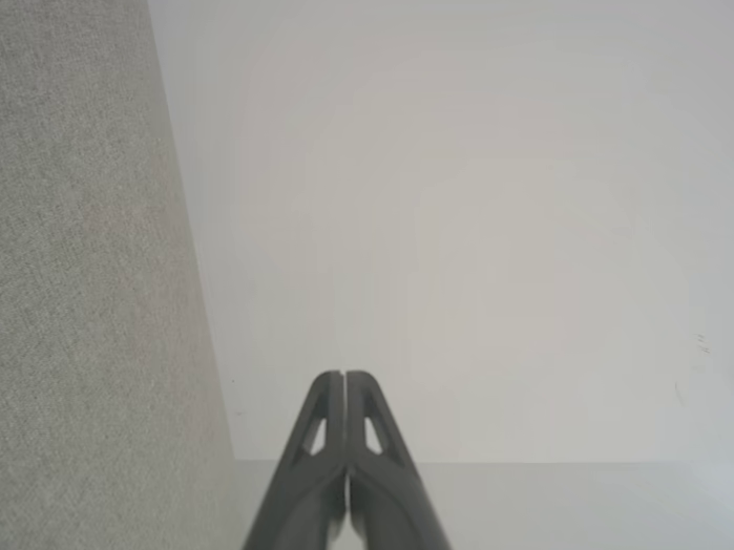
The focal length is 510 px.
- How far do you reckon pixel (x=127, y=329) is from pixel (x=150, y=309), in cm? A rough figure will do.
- approx 4 centimetres
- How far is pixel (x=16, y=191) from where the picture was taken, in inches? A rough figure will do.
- Roughly 8 inches.
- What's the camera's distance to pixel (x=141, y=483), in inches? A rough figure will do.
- Roughly 11 inches.
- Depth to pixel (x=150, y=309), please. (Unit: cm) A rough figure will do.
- 32 centimetres from the camera.
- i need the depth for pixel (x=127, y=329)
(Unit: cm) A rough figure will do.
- 29 centimetres from the camera.
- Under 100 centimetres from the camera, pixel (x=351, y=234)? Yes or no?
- Yes.
